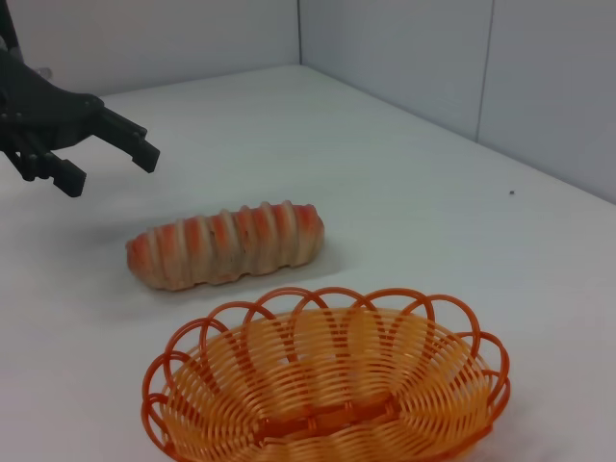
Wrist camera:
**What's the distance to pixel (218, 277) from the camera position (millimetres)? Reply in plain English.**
The range from the camera to pixel (218, 277) is 416 millimetres.

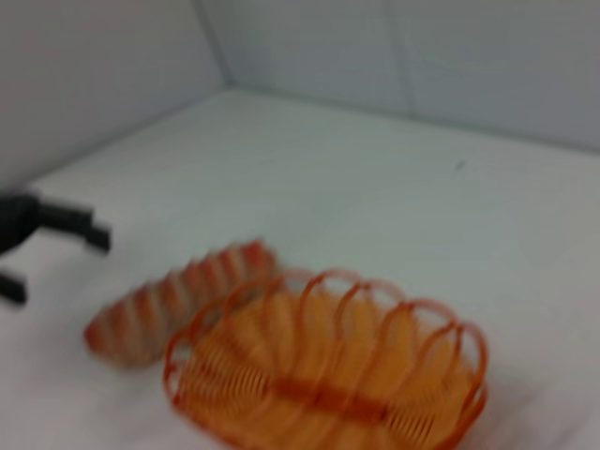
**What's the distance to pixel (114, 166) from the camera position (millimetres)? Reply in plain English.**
The range from the camera to pixel (114, 166) is 760 millimetres.

